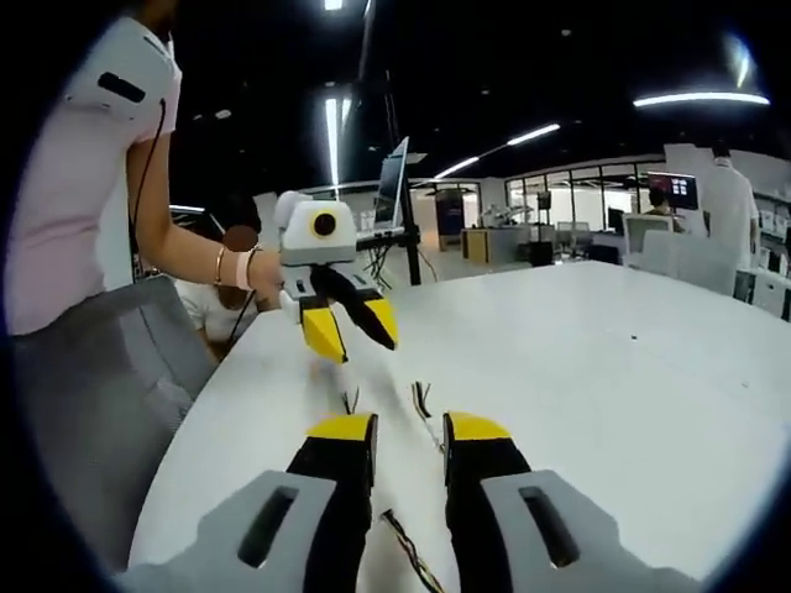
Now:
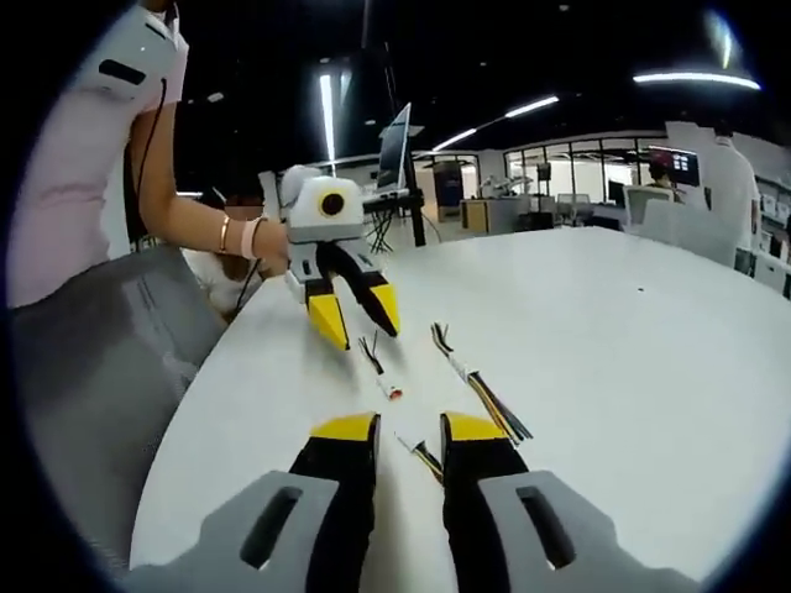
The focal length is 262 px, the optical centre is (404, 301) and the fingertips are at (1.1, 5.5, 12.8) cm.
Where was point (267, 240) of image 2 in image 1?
[262, 270]
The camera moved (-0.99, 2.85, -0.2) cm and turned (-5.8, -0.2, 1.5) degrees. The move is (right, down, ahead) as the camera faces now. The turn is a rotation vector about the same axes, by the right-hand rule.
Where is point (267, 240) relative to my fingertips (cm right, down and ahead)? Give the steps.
Match in image 1: (262, 270)
Lens distortion: too large to triangulate
Depth by eye ~ 27.3 cm
Right of the camera ~ -16.2 cm
Down from the camera ~ -7.3 cm
Offset = (right, down, depth) - fingertips = (-16.2, -7.3, 27.3) - (1.1, 5.5, 12.8) = (-17.3, -12.8, 14.5) cm
Between the fingers? no
